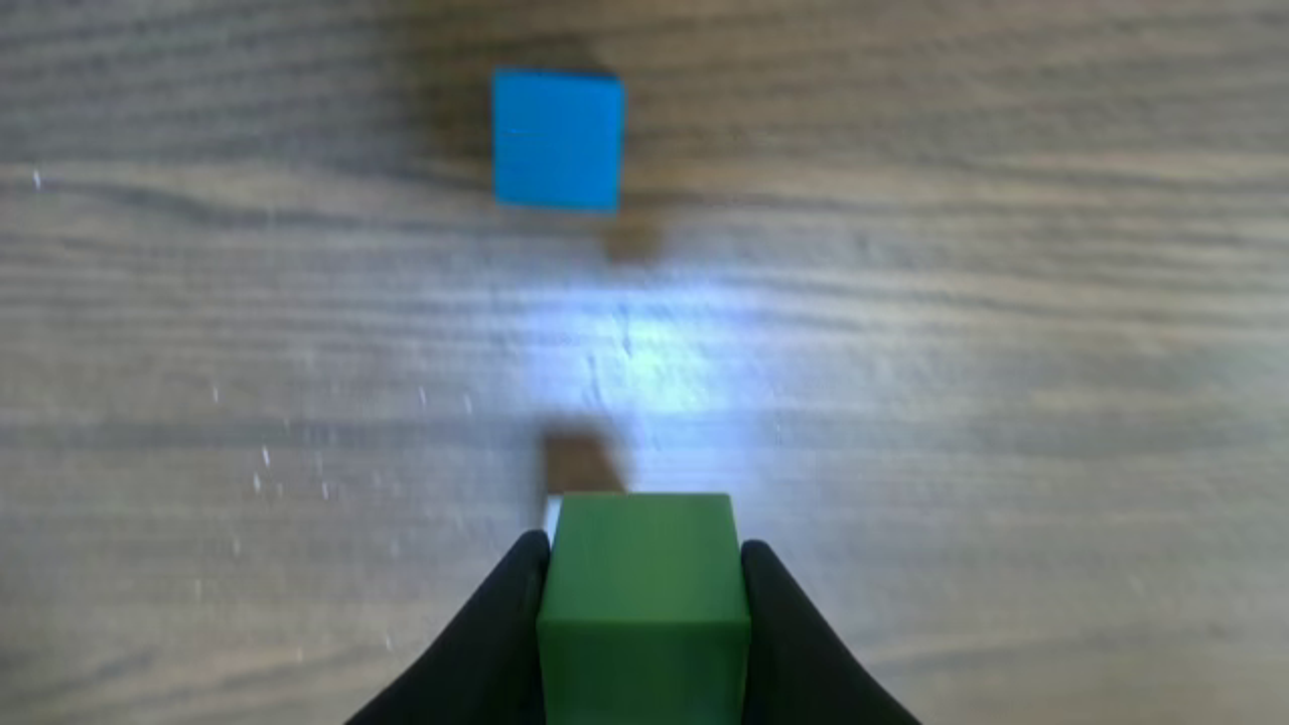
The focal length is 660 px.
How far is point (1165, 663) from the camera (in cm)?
24.5
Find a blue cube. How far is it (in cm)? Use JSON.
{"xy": [556, 109], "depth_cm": 13.5}
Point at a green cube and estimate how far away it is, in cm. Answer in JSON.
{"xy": [641, 621], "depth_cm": 7.5}
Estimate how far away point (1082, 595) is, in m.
0.230
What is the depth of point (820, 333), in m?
0.186
